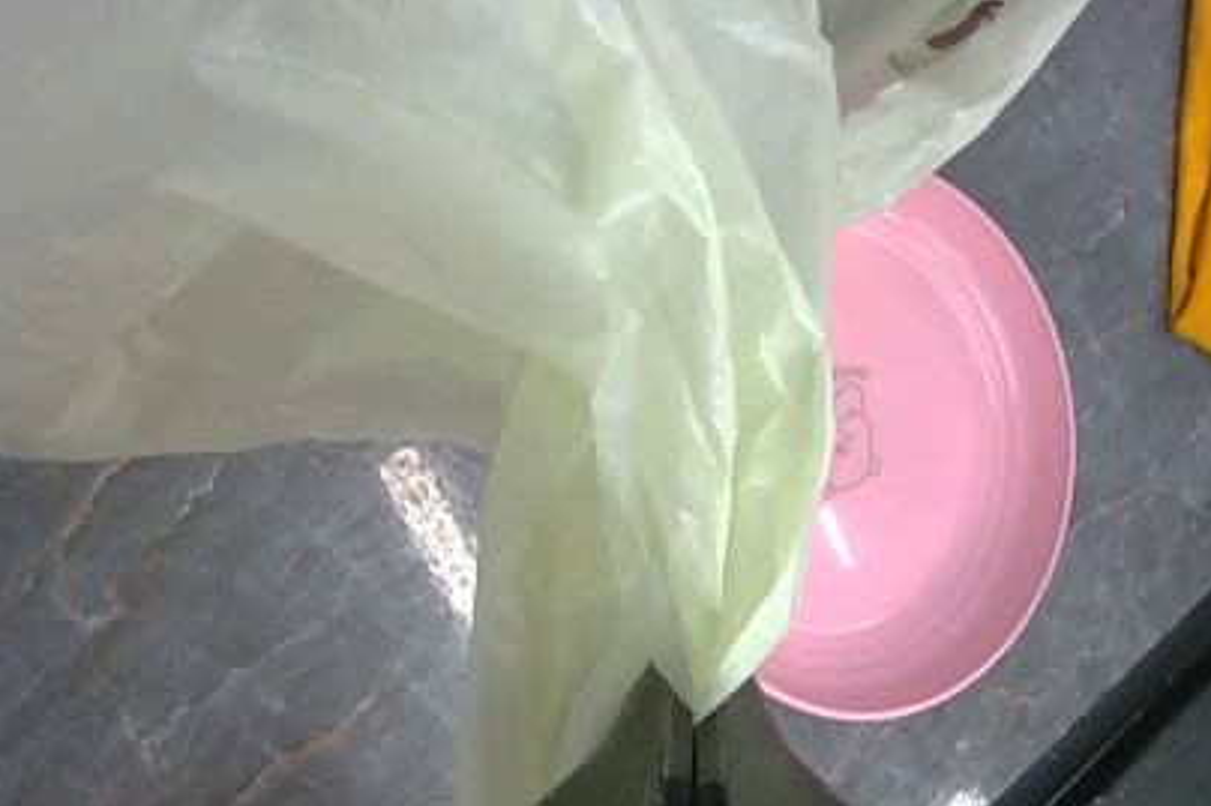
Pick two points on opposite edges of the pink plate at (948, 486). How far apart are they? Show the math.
Actual size ≈ 19.0 cm
Opposite edges: (894, 716), (981, 214)
Apparent size = √((981 - 894)² + (716 - 214)²) = 509 px
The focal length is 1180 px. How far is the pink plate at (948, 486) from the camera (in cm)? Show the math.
Depth = focal length · actual size / apparent size = 1180 · 19.0 / 509 = 44.0 cm
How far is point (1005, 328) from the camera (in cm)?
46.1
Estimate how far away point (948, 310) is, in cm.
45.3
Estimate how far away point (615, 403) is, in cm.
13.7
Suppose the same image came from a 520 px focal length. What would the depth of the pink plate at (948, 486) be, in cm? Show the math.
Depth = focal length · actual size / apparent size = 520 · 19.0 / 509 = 19.4 cm
